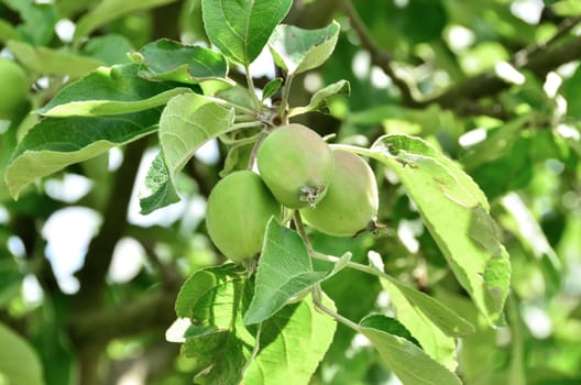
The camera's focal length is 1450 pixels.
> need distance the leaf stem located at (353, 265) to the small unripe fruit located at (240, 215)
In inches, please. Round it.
roughly 3 in
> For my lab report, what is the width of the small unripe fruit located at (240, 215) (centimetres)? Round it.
Around 3 cm, I'd say.
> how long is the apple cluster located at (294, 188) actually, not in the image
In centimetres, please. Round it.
Looks like 6 cm.
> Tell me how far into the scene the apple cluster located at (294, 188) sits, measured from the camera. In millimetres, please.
Maybe 526 mm.
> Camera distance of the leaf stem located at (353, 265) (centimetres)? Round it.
Approximately 57 cm.
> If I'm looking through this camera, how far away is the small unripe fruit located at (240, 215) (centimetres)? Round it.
Roughly 52 cm from the viewpoint.
